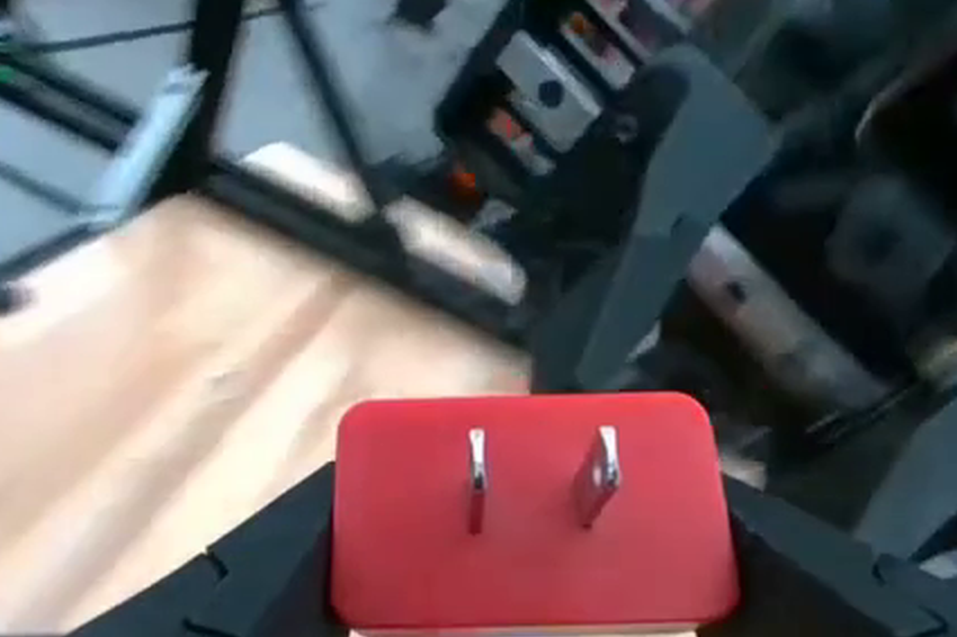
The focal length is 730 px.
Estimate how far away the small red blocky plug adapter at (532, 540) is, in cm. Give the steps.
Actual size ≈ 2.5 cm
Endpoints: (527, 398), (536, 636)
Size in the image = √((536 - 527)² + (636 - 398)²) = 238 px
Depth = focal length × actual size / size in the image = 730 × 2.5 / 238 = 7.7 cm
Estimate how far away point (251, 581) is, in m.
0.068
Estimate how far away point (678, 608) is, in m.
0.072
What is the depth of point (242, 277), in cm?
58.2
